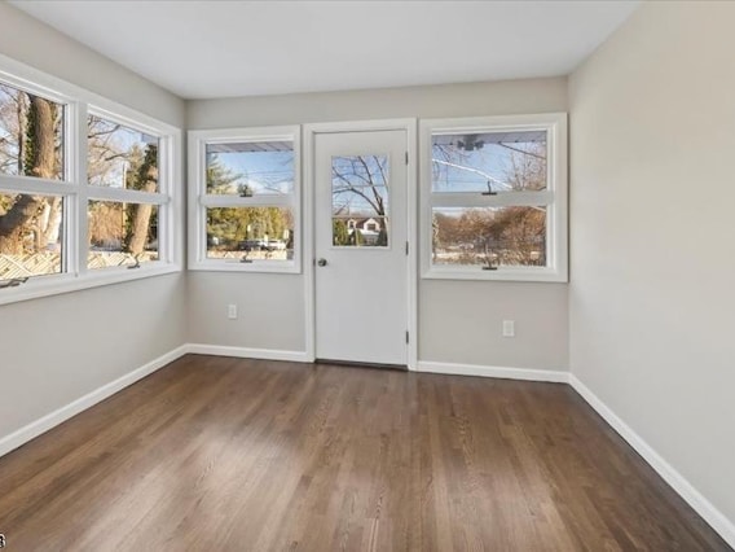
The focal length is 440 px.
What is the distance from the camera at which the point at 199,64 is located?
9.99ft

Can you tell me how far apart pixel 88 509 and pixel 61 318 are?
130 cm

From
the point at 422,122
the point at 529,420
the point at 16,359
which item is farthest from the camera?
the point at 422,122

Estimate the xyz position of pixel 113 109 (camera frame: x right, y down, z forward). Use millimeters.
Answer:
(-1778, -1161, 2978)

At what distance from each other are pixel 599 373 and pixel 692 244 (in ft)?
4.10

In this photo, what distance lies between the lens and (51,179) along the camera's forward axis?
101 inches

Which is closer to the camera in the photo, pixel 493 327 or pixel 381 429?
pixel 381 429

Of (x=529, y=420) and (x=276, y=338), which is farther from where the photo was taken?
(x=276, y=338)

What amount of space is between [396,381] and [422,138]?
1955mm

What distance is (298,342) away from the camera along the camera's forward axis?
385 cm

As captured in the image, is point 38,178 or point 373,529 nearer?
point 373,529

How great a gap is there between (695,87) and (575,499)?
6.07 ft

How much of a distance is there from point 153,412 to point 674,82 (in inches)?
133

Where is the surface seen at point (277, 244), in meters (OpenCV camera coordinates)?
(-0.81, -0.28, 3.88)

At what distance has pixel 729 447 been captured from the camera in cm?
175

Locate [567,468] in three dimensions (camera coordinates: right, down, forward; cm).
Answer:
(99, 96, 222)

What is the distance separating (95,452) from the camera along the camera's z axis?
2.25 m

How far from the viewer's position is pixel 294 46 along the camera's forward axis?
2764 mm

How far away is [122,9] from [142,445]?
2.36m

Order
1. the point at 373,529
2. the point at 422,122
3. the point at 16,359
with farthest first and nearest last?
1. the point at 422,122
2. the point at 16,359
3. the point at 373,529

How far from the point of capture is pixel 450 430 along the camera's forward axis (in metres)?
2.61

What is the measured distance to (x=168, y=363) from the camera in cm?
373

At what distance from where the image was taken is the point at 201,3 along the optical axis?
2.25 metres
